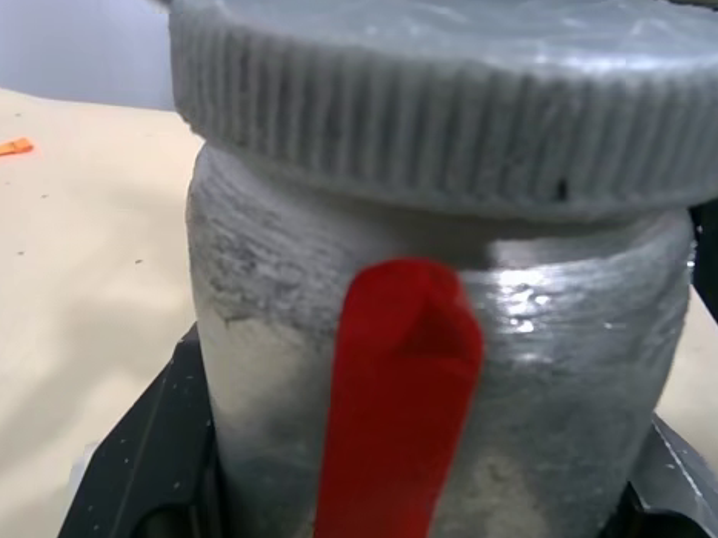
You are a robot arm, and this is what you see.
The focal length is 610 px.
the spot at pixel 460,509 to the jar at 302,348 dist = 2.1 centimetres.
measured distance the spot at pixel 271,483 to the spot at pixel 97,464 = 1.8 centimetres.
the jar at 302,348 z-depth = 5.5 centimetres.
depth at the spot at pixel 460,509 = 5.6 centimetres.
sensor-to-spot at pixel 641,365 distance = 5.7 centimetres.
